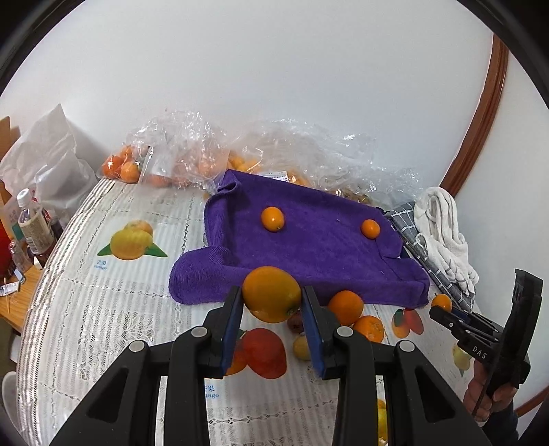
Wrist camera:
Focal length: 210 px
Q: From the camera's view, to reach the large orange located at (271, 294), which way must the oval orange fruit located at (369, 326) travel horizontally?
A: Left
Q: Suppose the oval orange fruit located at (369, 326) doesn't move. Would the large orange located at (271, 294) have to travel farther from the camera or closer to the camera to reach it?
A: Farther
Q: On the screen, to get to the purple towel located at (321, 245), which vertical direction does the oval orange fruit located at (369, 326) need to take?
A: Up
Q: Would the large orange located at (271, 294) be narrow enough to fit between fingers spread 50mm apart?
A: Yes
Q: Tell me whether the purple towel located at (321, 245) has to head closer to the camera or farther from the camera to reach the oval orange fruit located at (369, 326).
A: Closer
